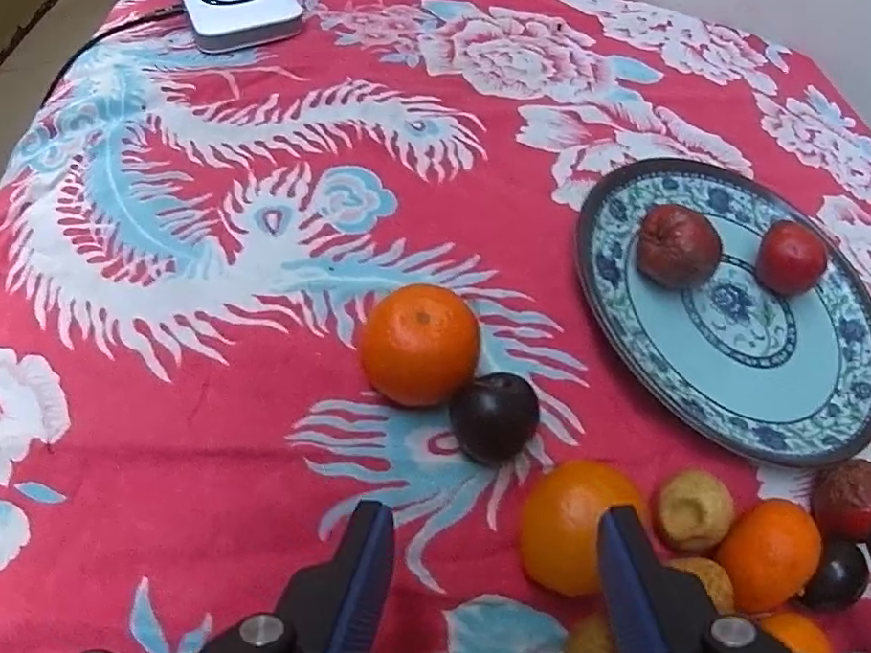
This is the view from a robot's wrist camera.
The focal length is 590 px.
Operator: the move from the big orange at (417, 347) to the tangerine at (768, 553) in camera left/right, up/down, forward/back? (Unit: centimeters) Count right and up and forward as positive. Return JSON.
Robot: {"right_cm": 9.4, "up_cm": -5.5, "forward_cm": -1.4}
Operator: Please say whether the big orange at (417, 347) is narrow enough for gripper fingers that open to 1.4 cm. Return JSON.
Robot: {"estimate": false}
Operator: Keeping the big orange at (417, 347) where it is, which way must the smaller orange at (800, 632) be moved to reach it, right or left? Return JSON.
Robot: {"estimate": "left"}
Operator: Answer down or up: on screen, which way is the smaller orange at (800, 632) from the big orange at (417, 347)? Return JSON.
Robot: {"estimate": "down"}
